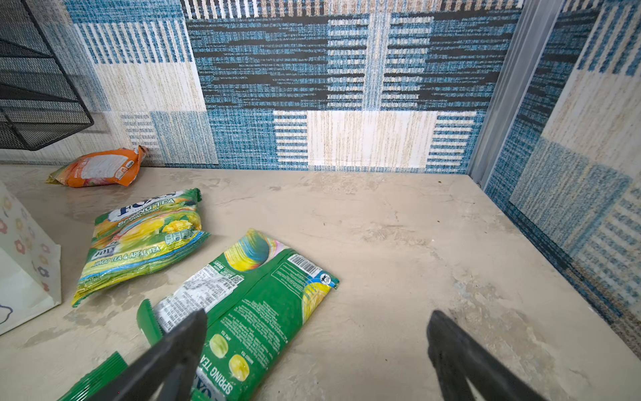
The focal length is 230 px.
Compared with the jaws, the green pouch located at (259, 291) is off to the left.
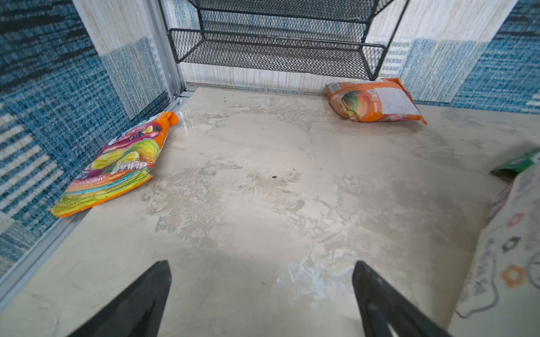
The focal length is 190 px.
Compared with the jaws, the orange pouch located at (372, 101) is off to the right.
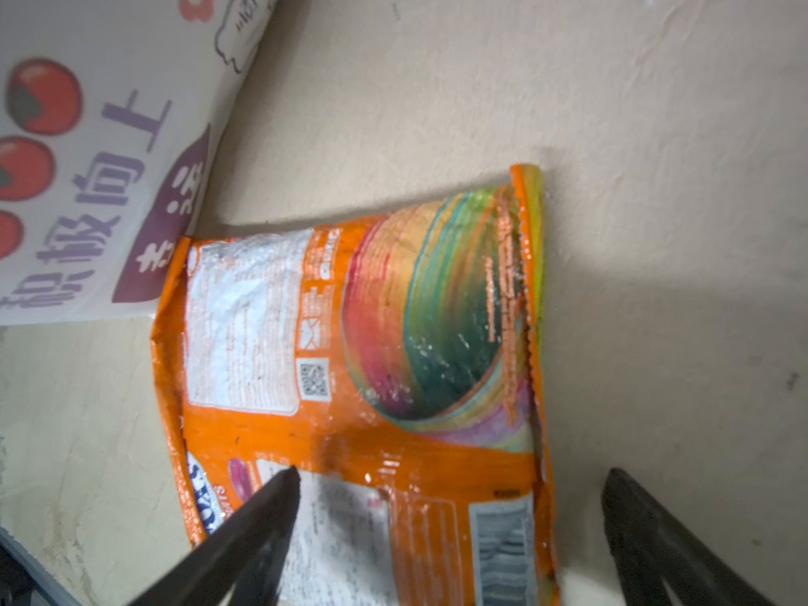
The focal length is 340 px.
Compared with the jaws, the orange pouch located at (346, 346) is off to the left.
